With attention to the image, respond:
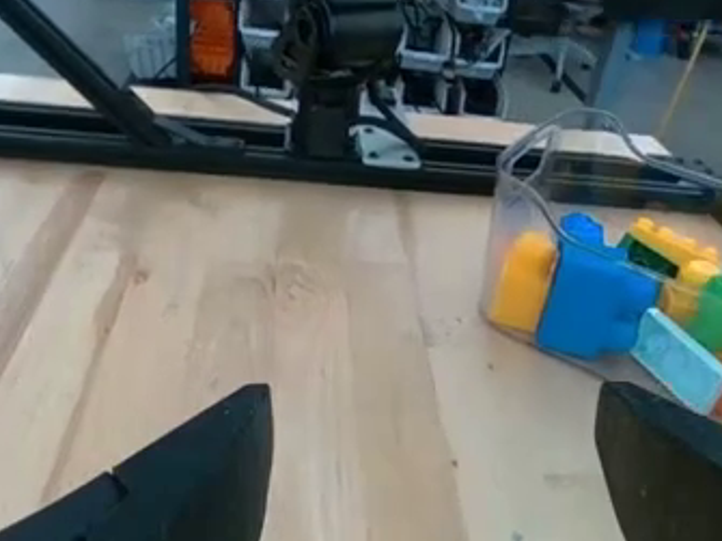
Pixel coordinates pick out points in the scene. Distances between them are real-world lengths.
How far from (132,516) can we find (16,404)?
32.5cm

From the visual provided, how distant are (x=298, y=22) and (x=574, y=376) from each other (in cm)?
32.9

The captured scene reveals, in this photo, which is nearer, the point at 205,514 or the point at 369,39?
the point at 205,514

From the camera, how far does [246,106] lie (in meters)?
0.668

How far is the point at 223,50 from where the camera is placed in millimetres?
2427

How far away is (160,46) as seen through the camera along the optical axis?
2.538 meters

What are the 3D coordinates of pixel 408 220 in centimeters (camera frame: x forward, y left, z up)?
(55.5, -3.8, 3.9)

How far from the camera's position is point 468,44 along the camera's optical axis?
211.7cm

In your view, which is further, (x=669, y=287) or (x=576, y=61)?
(x=576, y=61)

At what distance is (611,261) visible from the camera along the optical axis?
400 millimetres

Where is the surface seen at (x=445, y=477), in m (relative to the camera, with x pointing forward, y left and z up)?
(0.342, -0.042, -0.103)

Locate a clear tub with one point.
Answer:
(707, 320)

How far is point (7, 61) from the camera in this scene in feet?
9.045

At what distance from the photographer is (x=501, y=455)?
0.359 meters

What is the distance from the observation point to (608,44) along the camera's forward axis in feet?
7.858

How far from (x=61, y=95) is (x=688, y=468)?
666 mm

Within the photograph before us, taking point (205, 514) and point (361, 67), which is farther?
point (361, 67)

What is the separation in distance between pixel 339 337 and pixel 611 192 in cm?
32.3
